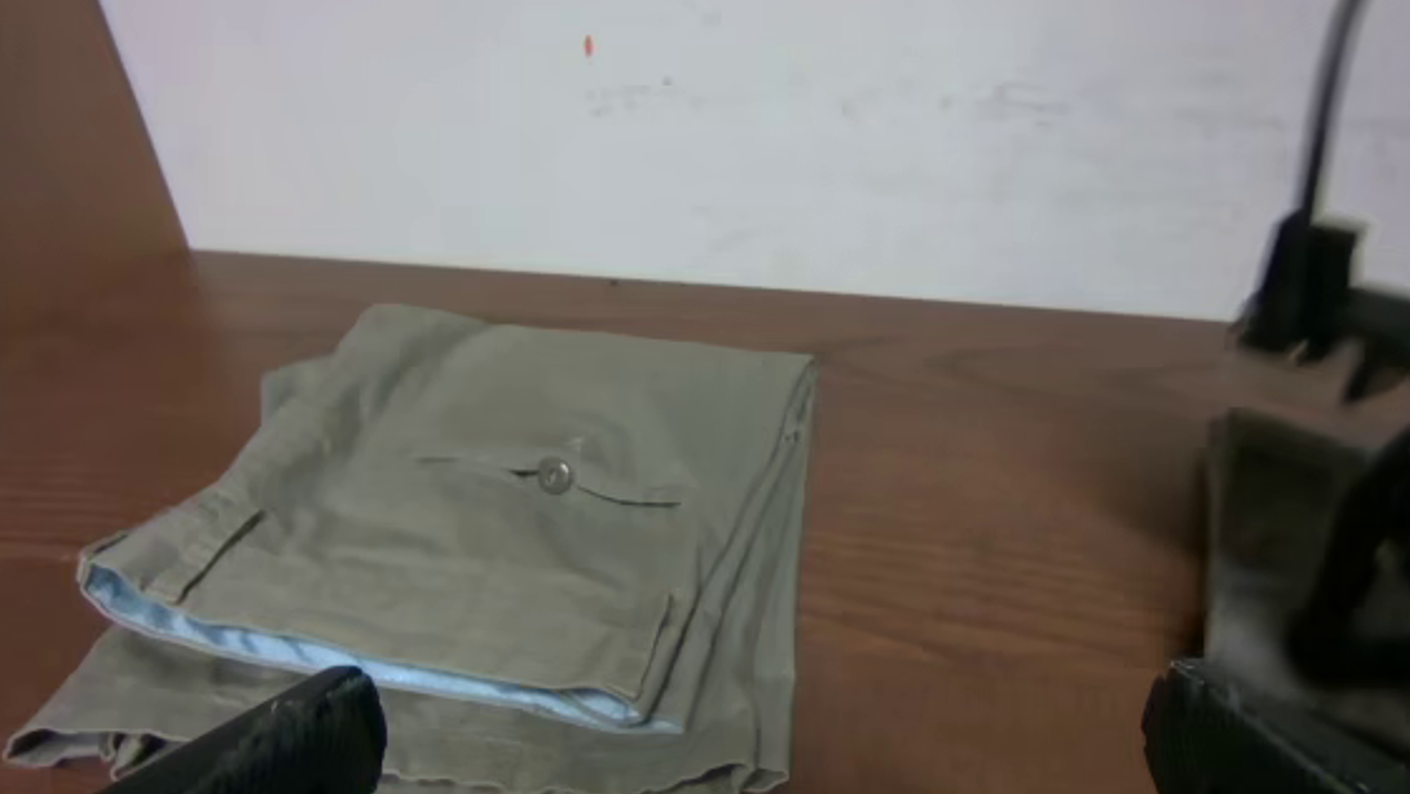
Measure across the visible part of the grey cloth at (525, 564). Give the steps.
True size ≈ 25.3 cm
Endpoints: (137, 527), (795, 590)
Apparent size = √((795 − 137)² + (590 − 527)²) = 661 px
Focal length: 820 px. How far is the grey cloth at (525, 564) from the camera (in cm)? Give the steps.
Distance from the camera = focal length × true size ÷ apparent size = 820 × 25.3 ÷ 661 = 31.4 cm
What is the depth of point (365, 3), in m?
0.529
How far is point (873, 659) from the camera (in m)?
0.316
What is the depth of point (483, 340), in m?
0.469
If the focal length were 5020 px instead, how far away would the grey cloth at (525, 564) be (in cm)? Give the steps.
Distance from the camera = focal length × true size ÷ apparent size = 5020 × 25.3 ÷ 661 = 192.1 cm
